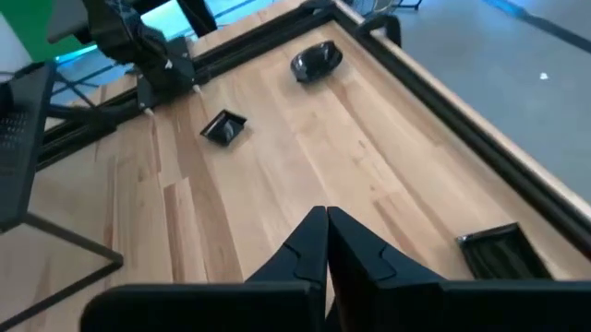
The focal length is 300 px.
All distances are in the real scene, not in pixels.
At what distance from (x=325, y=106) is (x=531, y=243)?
12.46 inches

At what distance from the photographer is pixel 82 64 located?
276.1 centimetres

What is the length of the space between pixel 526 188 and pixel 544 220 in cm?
3.5

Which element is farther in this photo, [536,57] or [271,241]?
[536,57]

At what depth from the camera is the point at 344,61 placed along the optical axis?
53.0 cm

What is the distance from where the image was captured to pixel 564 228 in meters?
0.29

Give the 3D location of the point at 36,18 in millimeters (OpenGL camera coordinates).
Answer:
(-2295, 1285, -2573)

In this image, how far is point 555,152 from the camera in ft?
4.04

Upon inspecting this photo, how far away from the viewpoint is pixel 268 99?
20.75 inches

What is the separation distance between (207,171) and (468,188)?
362mm

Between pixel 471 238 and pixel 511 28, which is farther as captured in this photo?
pixel 511 28

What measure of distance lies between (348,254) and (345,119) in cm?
39.5

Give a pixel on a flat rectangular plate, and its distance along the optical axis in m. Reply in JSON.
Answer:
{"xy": [499, 248], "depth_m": 0.293}

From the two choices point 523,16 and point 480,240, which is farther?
point 523,16

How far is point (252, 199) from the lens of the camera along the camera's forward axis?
41.5 cm

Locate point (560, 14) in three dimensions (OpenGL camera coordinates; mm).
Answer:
(1461, 858, -1666)

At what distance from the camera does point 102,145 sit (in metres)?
0.58

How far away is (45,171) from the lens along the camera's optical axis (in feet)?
1.91
